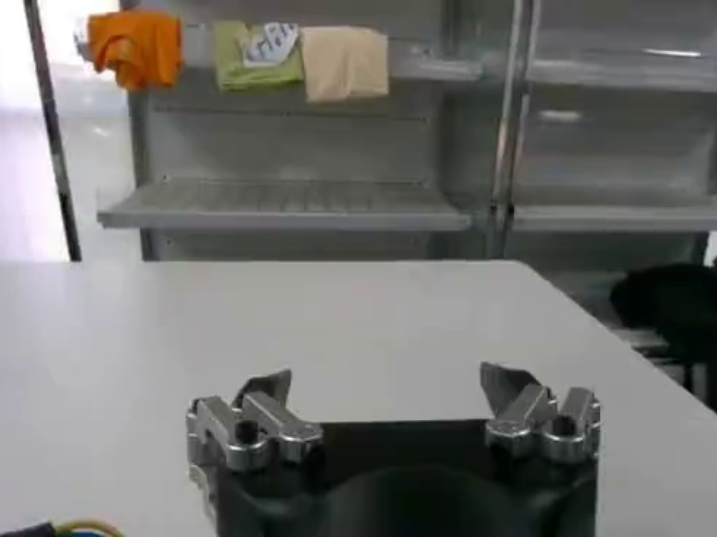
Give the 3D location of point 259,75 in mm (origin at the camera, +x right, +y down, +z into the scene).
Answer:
(-217, -423, 1076)

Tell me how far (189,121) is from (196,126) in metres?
0.024

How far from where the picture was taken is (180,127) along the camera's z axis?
4.822 feet

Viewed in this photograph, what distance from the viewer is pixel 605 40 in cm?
150.6

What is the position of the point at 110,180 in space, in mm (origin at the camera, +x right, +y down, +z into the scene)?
(-859, -305, 1710)

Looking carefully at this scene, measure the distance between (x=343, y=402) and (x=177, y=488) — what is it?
5.17 inches

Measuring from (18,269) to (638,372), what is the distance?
713mm

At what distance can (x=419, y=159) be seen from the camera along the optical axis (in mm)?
1549

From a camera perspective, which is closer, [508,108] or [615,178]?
[508,108]

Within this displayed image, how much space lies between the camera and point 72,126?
65.10 inches

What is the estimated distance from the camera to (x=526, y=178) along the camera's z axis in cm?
159.6

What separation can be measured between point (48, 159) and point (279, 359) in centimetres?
166.9

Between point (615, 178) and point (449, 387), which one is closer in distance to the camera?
point (449, 387)

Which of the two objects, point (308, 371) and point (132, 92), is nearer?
point (308, 371)

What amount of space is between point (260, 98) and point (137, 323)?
111.8 cm

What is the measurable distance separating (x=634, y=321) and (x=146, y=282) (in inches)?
54.62

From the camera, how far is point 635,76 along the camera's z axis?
1.176 metres

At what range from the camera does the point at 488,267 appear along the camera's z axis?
2.227ft

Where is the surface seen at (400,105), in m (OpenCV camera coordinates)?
(0.132, -0.499, 1.493)

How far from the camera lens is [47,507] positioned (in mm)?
270

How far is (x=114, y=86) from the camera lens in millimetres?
1610

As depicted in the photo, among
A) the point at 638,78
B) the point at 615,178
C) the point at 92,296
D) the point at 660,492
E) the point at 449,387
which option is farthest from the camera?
the point at 615,178

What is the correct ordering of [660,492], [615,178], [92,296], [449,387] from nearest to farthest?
[660,492], [449,387], [92,296], [615,178]
